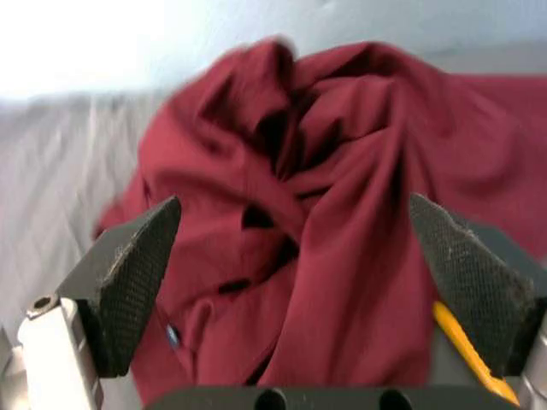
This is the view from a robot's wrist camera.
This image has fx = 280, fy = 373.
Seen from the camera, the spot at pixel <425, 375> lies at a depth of 18.6 centimeters.
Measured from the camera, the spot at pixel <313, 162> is 25.0 centimeters away.
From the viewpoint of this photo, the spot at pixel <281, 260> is 20.9 centimeters away.
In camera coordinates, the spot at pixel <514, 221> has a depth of 21.4 centimeters.
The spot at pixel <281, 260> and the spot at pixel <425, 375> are 11.4 centimeters apart.
